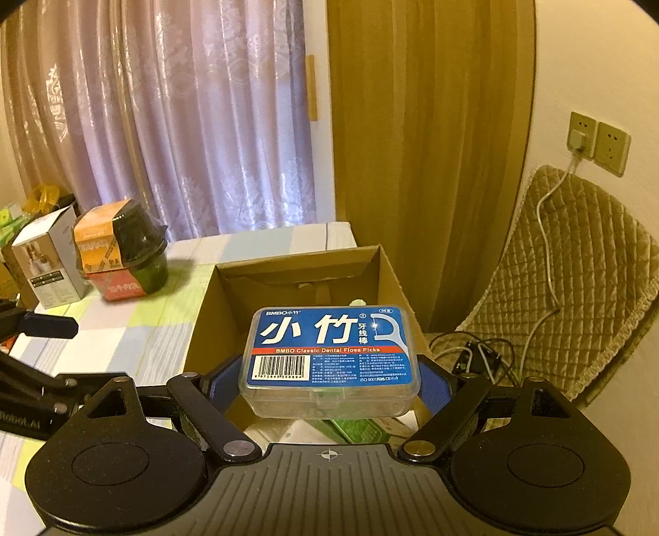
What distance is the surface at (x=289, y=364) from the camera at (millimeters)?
I'd say 122mm.
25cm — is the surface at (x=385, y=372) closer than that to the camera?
yes
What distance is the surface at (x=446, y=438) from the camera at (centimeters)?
Looks like 6.0cm.
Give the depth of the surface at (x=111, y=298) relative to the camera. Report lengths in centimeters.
I'd say 50.1cm.
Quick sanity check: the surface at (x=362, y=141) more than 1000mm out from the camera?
no
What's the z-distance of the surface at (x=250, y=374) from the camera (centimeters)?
That's 11.8cm.
